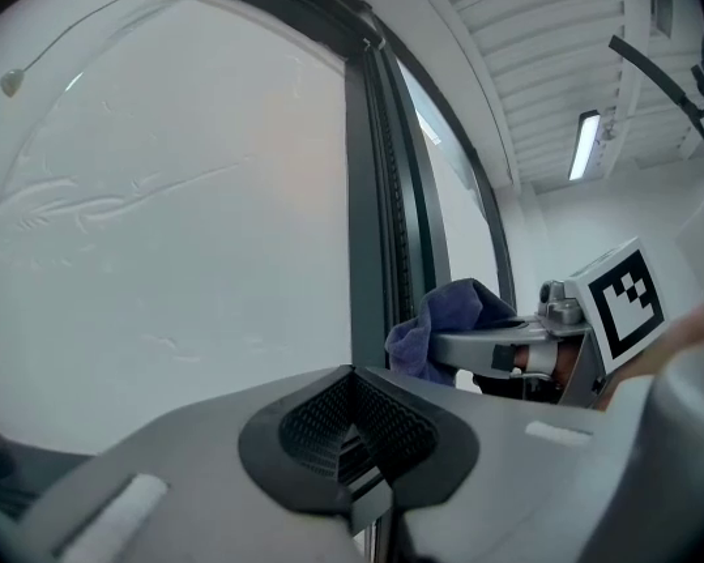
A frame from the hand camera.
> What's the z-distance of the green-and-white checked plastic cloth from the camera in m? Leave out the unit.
Green-and-white checked plastic cloth not visible
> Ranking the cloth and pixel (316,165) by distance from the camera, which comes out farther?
pixel (316,165)
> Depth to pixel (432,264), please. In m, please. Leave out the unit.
0.227
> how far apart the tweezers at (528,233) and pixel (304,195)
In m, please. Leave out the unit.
Can't see any tweezers
